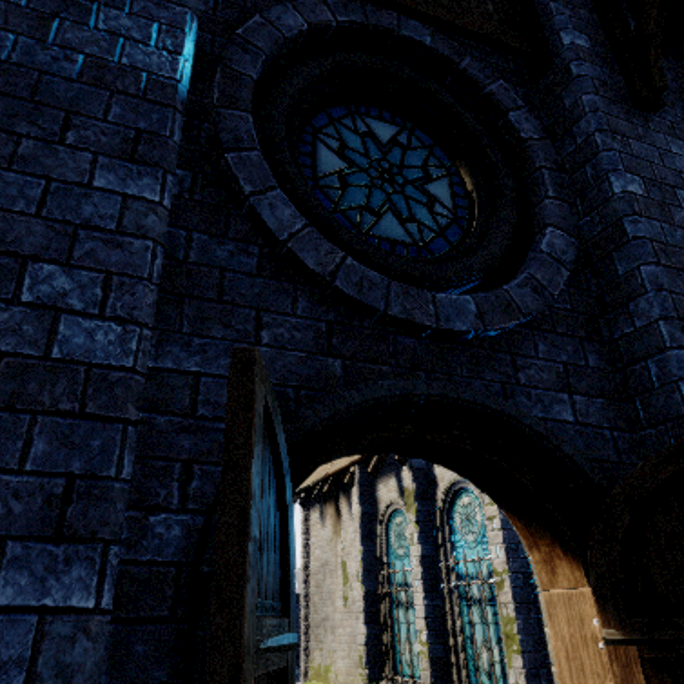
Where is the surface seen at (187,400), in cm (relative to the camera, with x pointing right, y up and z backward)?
(-67, -24, -249)

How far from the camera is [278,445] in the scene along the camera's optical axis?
2.20 metres

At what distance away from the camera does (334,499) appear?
772 inches

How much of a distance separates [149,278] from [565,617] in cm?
268

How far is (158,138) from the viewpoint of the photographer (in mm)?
2468

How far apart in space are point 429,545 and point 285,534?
12.6 m

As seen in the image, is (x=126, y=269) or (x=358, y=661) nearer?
(x=126, y=269)

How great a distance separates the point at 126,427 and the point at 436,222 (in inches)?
103

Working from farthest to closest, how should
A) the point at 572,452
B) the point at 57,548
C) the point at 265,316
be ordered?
the point at 572,452 → the point at 265,316 → the point at 57,548

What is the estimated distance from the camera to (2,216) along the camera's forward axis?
204 cm

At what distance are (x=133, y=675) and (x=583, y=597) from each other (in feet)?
7.14

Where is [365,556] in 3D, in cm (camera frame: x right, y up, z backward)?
(56, -569, -1657)

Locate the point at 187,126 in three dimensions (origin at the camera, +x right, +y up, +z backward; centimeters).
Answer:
(-86, 120, -306)

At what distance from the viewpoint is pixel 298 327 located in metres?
2.86

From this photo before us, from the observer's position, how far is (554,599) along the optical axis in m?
3.28

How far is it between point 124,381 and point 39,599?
26.9 inches

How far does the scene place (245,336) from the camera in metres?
2.72

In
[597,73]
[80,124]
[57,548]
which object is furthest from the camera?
[597,73]

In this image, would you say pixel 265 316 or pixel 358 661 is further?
pixel 358 661

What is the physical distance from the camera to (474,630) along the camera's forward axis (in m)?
12.2

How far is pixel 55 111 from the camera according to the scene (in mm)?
2300

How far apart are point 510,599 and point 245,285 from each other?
33.4 feet

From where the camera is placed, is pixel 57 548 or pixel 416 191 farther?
pixel 416 191
